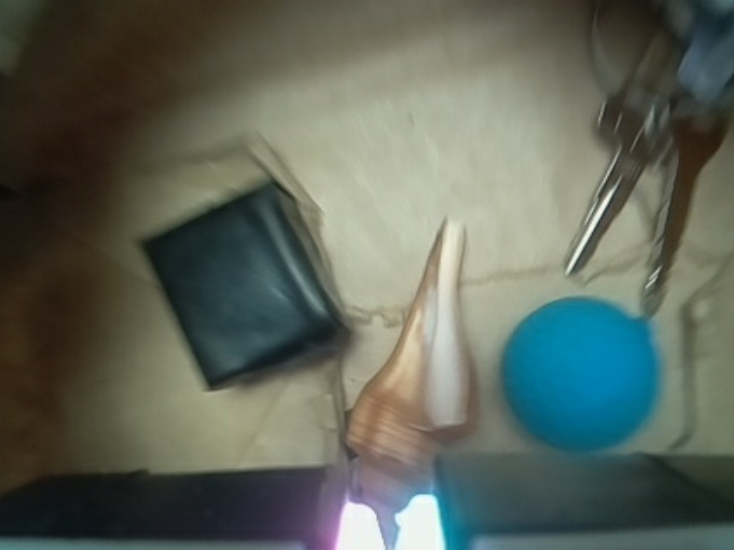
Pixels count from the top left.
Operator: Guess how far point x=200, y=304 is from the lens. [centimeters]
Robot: 15.1
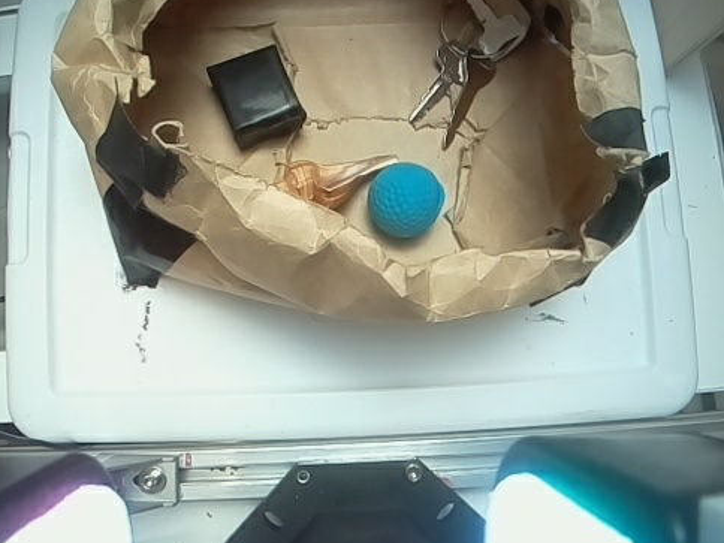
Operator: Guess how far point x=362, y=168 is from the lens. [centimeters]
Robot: 29.4
